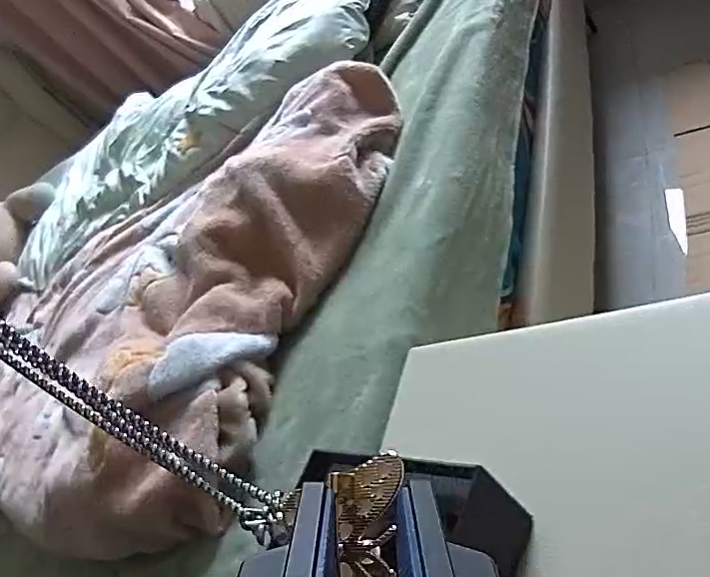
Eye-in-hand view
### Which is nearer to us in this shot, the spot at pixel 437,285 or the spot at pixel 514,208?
spot at pixel 437,285

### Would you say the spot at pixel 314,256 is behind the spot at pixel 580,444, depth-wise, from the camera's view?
yes

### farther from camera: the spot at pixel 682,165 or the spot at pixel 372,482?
spot at pixel 682,165

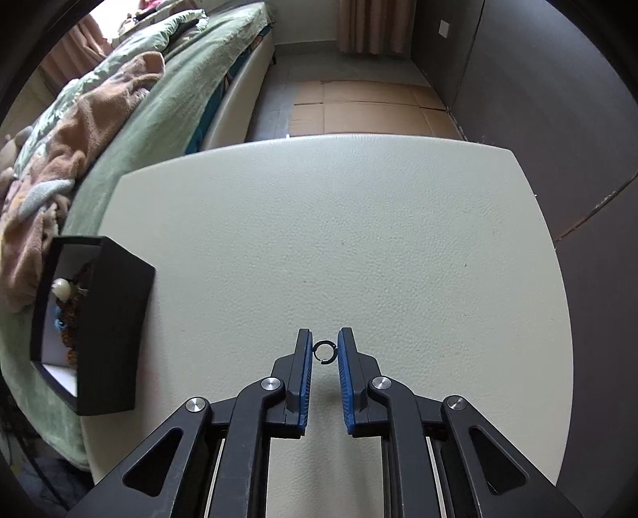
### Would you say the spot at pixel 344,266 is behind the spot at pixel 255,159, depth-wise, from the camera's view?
no

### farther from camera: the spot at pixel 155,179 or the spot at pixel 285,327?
spot at pixel 155,179

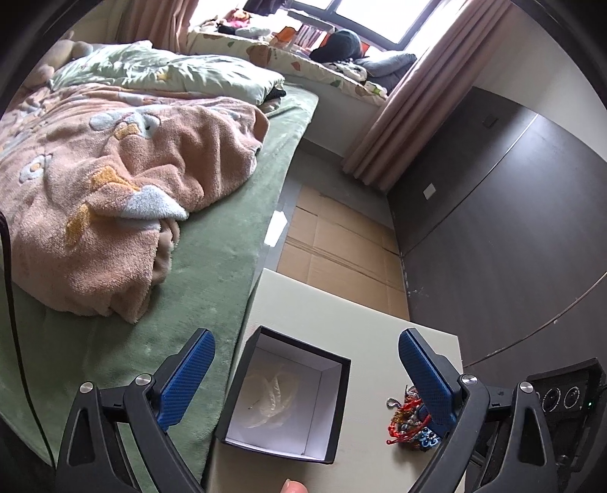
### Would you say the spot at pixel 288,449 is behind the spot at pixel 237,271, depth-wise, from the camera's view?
no

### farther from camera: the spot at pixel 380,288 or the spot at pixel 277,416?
spot at pixel 380,288

